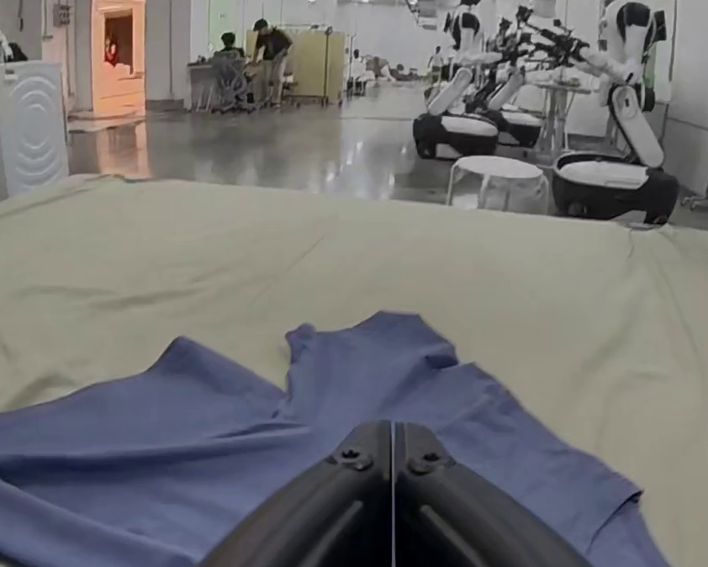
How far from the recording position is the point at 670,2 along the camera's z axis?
3.115 m

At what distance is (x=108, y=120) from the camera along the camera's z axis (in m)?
5.992

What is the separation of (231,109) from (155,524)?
7215 millimetres

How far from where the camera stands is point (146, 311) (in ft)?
1.872

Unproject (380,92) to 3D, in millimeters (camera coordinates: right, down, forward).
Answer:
(398, -3023, 7169)

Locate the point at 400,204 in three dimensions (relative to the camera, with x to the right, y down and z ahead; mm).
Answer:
(105, -176, 1062)

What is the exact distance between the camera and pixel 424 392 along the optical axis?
43.7cm

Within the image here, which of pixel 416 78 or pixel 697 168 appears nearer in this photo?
pixel 697 168

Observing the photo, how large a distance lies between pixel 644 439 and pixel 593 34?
6121mm

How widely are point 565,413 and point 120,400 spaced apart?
41.6cm

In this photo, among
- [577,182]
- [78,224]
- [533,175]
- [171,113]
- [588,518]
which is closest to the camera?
[588,518]

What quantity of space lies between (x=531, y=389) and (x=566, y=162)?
2442 mm

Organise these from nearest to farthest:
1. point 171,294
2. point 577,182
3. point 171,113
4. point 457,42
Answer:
point 171,294 → point 577,182 → point 457,42 → point 171,113

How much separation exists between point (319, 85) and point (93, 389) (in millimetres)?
7399

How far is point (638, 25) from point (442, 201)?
1.517m

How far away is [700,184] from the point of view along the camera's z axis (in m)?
2.964

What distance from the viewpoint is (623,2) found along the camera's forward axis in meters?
1.914

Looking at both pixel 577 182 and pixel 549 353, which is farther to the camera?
pixel 577 182

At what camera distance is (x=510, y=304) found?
622 mm

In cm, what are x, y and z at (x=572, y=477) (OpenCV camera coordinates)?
(16.8, 15.8, 33.6)

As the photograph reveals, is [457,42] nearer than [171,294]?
No

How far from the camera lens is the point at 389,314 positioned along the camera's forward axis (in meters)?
0.559

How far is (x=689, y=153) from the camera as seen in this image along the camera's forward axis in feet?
10.195
